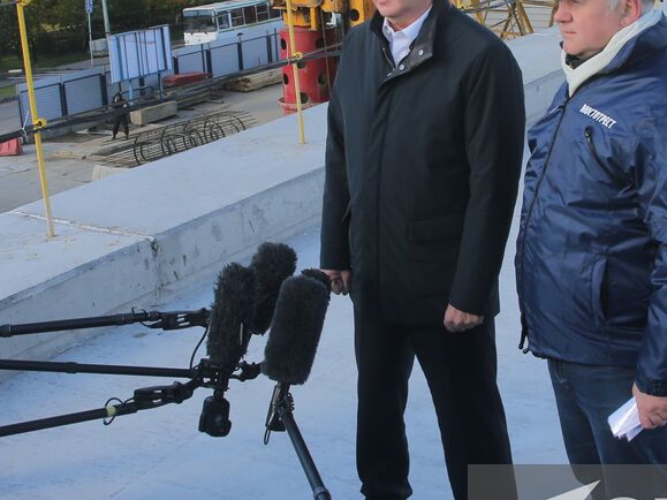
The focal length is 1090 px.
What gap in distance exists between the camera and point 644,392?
2351 mm

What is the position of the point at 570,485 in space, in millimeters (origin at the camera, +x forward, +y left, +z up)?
(3405, -739, -728)

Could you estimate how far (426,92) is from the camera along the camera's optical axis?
2.87 m

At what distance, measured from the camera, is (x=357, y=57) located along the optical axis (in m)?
3.10

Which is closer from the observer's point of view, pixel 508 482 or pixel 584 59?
pixel 584 59

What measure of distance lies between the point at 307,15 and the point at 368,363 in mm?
11337

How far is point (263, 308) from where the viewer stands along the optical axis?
2.26 metres

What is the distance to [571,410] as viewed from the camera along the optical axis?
272 cm

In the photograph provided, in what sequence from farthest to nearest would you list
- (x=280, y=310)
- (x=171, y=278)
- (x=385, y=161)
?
(x=171, y=278) > (x=385, y=161) > (x=280, y=310)

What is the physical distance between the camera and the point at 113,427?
4006 mm

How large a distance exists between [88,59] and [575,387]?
153 ft

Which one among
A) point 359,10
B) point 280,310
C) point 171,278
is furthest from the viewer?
point 359,10

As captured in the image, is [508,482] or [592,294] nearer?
[592,294]

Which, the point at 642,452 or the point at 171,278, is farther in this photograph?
the point at 171,278

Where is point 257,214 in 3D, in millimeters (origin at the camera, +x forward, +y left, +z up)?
(5319, 362, 174)

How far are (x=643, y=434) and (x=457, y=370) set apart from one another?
2.14 feet

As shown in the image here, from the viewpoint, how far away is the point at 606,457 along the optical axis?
8.56 ft

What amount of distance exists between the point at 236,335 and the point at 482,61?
1064 mm

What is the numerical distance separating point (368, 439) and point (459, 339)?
1.50 ft

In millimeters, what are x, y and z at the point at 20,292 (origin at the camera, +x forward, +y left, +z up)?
(4172, 1157, -150)

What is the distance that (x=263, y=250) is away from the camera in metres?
2.27

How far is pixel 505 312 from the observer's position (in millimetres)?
4796

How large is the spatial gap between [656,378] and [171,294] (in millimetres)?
2915
